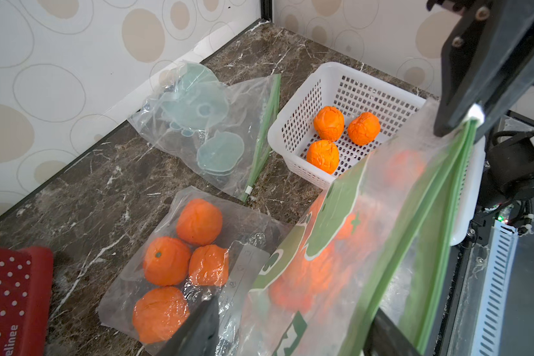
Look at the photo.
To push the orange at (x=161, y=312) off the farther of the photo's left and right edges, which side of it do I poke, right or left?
left

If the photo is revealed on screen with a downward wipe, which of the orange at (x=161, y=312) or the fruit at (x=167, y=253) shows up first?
the fruit

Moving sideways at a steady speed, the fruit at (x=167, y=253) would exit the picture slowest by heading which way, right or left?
right

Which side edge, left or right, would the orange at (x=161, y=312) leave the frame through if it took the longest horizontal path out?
right

